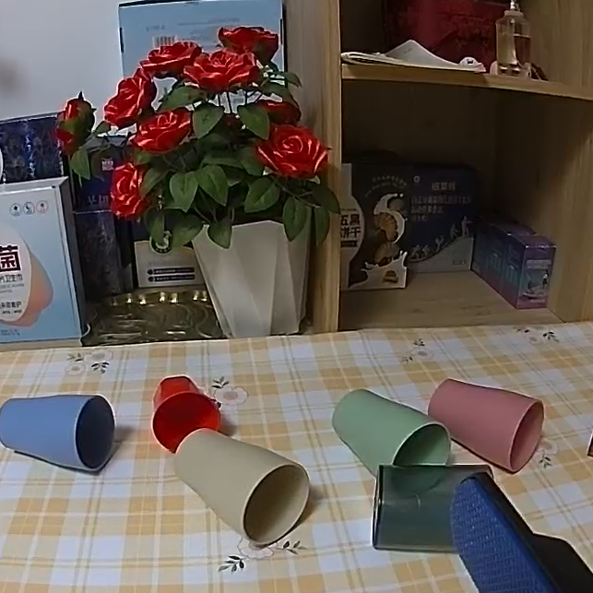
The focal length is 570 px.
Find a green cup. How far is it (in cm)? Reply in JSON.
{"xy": [387, 432], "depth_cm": 45.9}
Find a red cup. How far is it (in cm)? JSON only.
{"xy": [183, 411], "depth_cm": 55.2}
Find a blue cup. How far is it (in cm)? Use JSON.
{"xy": [55, 432], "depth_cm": 49.0}
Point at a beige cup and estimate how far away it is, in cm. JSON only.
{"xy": [243, 477], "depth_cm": 41.4}
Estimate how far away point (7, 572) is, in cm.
40.2
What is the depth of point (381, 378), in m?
0.651
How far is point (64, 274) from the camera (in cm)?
80.2
